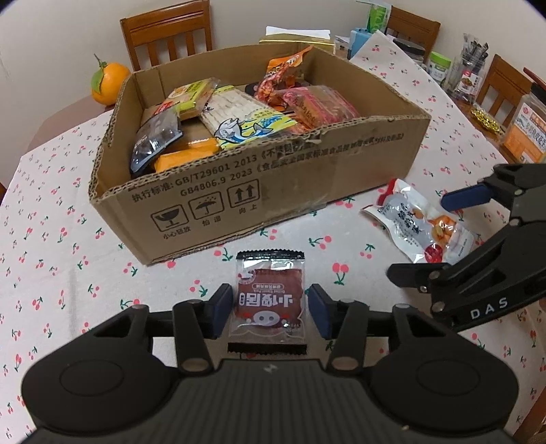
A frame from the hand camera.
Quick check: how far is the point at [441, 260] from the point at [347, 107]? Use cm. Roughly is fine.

17

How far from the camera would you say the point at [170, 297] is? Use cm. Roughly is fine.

16

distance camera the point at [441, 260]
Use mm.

166

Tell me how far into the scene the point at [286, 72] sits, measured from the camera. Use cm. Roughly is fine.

26

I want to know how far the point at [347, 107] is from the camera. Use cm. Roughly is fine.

23

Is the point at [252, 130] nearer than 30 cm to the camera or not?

yep

